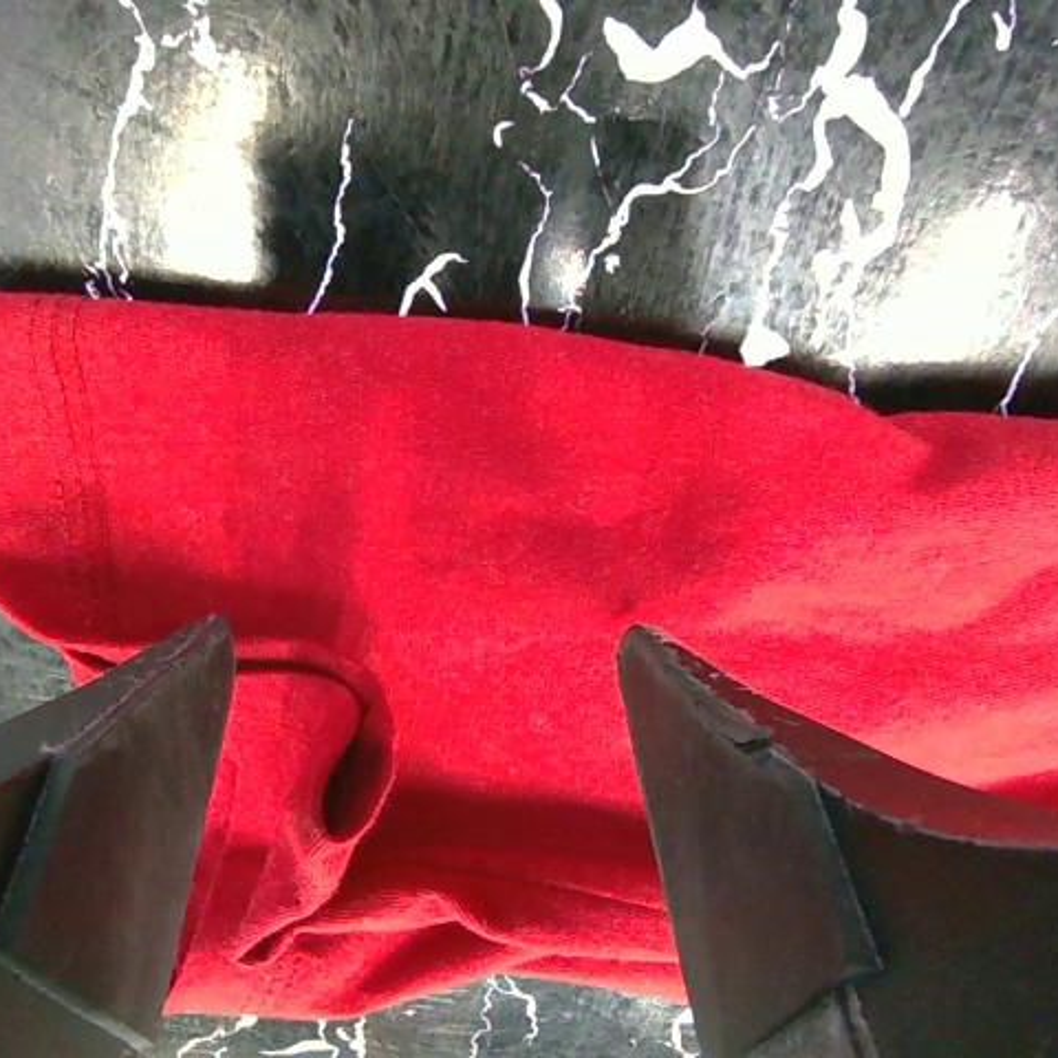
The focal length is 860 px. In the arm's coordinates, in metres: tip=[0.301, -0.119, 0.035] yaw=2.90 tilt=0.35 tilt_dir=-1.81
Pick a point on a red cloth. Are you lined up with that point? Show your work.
Red cloth: at (426, 512)
Where the gripper would land: (428, 592)
Error right in the picture ≈ 0.000 m
Error up in the picture ≈ 0.016 m
Picture right, in the arm's axes = (cos(yaw), sin(yaw)) = (cos(2.90), sin(2.90)) = (-0.971, 0.239)
Picture up, in the arm's axes = (-sin(yaw), cos(yaw)) = (-0.239, -0.971)
Move = error right × picture right + error up × picture up = 0.000 × (-0.971, 0.239) + 0.016 × (-0.239, -0.971) = (-0.004, -0.016) m
Goal = tip + move = (0.301, -0.119) + (-0.004, -0.016) = (0.297, -0.135) m
Length of the move = √((-0.004)² + (-0.016)²) = 0.016 m
Lined up (within 0.02 m)? 0.016 < 0.02, so yes
